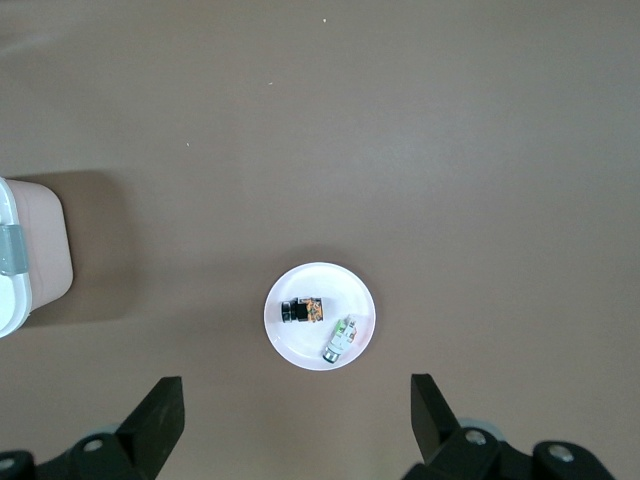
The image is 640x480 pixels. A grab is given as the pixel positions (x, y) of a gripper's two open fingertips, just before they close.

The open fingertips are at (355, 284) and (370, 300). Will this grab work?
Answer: No

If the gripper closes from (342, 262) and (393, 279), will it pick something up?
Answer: No

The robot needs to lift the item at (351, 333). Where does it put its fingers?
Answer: [[311, 287], [315, 328]]

